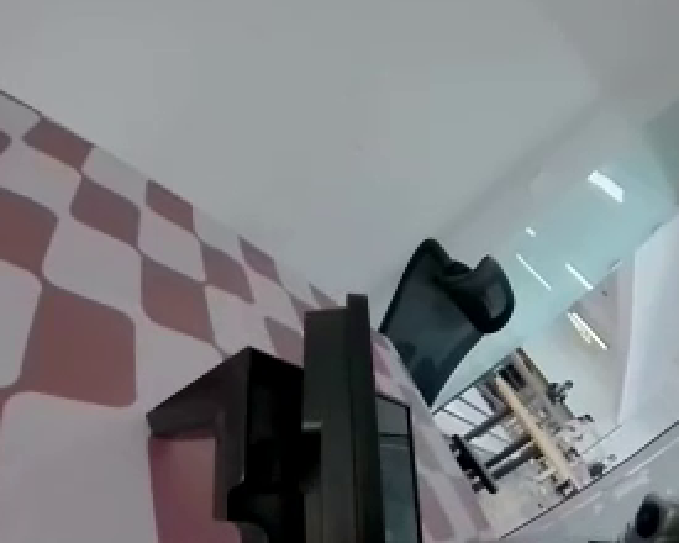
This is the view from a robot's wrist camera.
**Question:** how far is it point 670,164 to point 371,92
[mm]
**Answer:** It comes to 1597mm.

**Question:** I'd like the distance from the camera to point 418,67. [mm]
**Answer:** 1037mm, roughly.

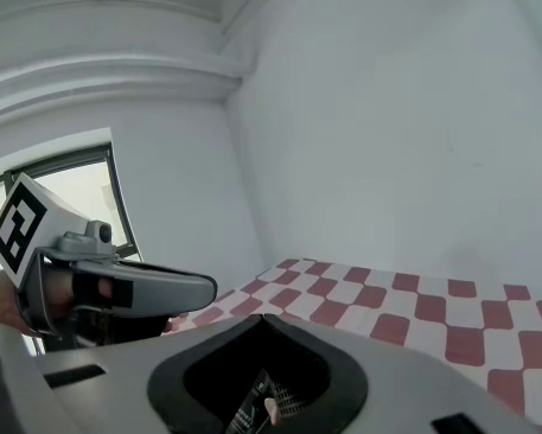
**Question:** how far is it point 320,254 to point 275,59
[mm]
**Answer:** It comes to 1453mm.

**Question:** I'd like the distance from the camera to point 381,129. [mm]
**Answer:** 795mm, roughly.

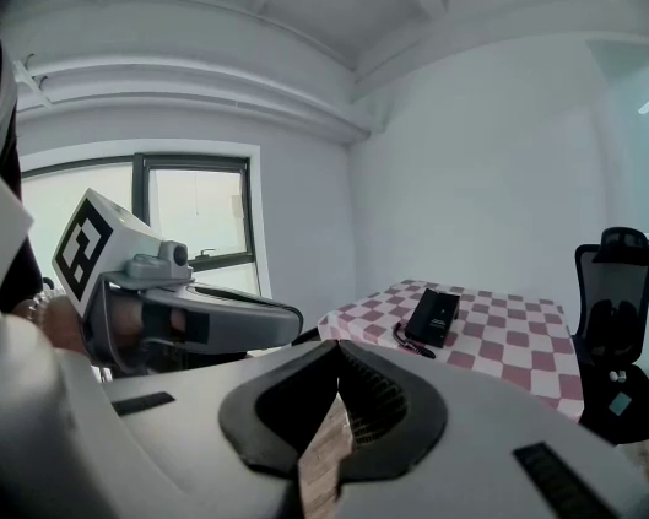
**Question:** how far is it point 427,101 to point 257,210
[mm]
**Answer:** It comes to 1713mm.

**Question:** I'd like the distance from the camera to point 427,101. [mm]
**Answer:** 1098mm, roughly.

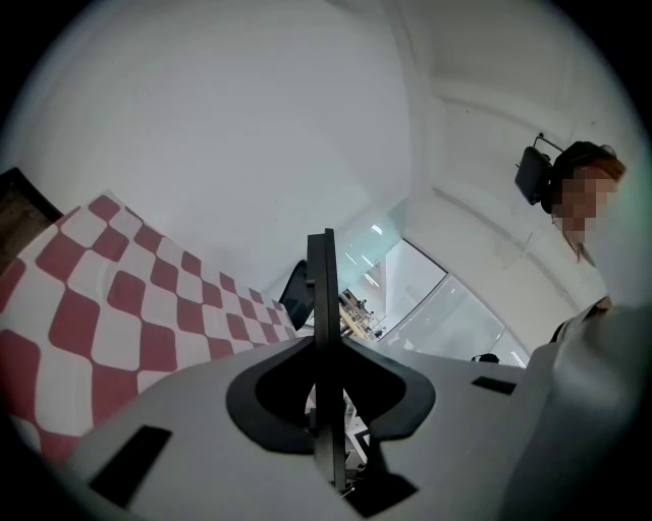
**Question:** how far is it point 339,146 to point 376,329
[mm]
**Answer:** It comes to 4267mm.

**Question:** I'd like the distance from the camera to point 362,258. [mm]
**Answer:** 2015mm, roughly.

